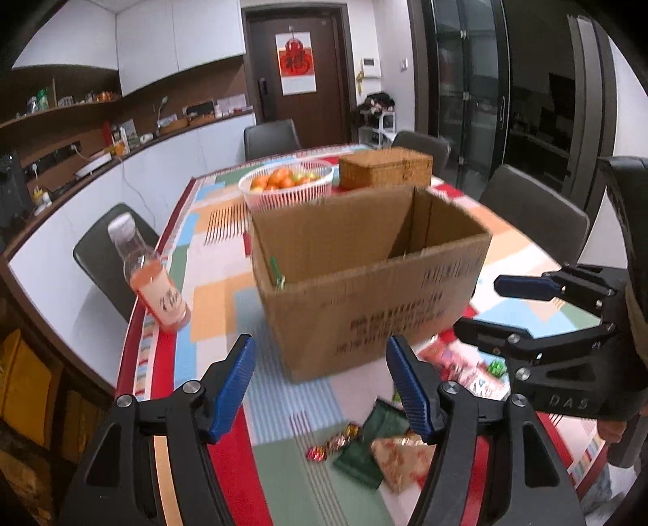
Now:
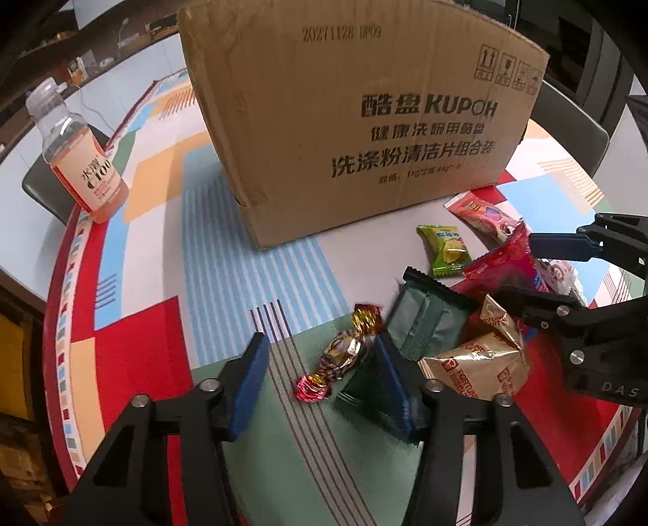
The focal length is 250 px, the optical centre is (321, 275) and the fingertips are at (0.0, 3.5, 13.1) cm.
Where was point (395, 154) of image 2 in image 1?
[372, 337]
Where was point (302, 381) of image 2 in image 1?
[313, 449]
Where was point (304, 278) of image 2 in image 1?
[320, 401]
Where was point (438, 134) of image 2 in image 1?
[399, 322]
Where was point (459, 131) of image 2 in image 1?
[414, 316]
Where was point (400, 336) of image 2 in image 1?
[369, 434]
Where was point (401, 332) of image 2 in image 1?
[370, 433]
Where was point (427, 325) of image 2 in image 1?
[385, 429]
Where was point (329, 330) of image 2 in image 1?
[332, 431]
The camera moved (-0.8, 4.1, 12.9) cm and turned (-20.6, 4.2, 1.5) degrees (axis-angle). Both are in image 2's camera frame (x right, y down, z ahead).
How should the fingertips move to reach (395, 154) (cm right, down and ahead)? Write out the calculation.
Match in image 1: (372, 337)
Lens distortion: too large to triangulate
Depth ≈ 12.6 cm
Right of the camera ≈ 4.2 cm
Down from the camera ≈ -6.9 cm
Offset = (right, down, depth) − fingertips = (4.2, -6.9, 12.6) − (0.0, 3.5, 13.1) = (4.2, -10.4, -0.5) cm
Would closing now pinch that exact spot? no
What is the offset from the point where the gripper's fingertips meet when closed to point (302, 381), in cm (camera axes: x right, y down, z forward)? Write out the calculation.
Match in image 1: (313, 449)
Lens distortion: too large to triangulate
Depth ≈ 11.9 cm
Right of the camera ≈ -1.0 cm
Down from the camera ≈ 5.4 cm
Offset = (right, down, depth) − fingertips = (-1.0, 5.4, 11.9) − (0.0, 3.5, 13.1) = (-1.0, 1.9, -1.2) cm
Would closing now pinch that exact spot? maybe
